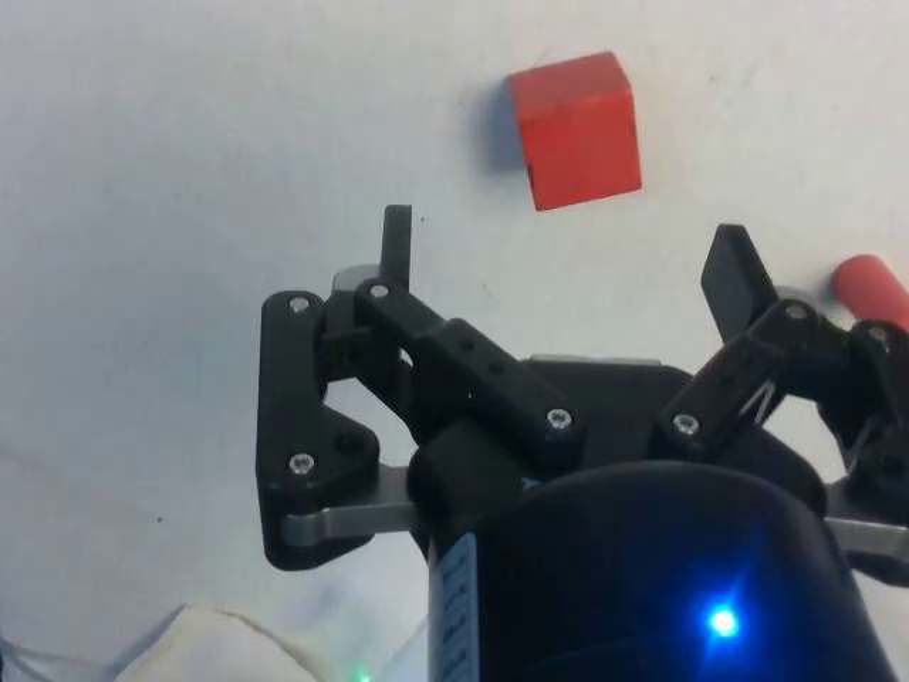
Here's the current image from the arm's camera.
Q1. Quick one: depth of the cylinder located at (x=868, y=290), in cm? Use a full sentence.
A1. The cylinder located at (x=868, y=290) appears at a camera distance of 45.4 cm.

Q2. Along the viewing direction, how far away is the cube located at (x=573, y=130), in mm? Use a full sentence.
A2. Looking through the camera, the cube located at (x=573, y=130) is about 371 mm away.

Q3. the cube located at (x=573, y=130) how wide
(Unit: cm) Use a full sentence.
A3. The cube located at (x=573, y=130) is approximately 4.8 cm in width.

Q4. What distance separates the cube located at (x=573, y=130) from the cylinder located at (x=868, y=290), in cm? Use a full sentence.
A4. In the real scene, the cube located at (x=573, y=130) and the cylinder located at (x=868, y=290) are separated by 19.5 cm, point to point.

